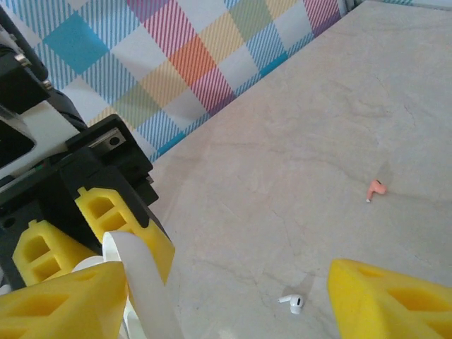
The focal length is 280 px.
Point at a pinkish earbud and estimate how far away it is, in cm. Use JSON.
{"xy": [376, 188], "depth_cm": 37.1}
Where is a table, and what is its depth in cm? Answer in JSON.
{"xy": [318, 106], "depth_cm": 53.0}
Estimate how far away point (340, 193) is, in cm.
40.1
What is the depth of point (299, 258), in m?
0.376
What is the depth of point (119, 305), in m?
0.087
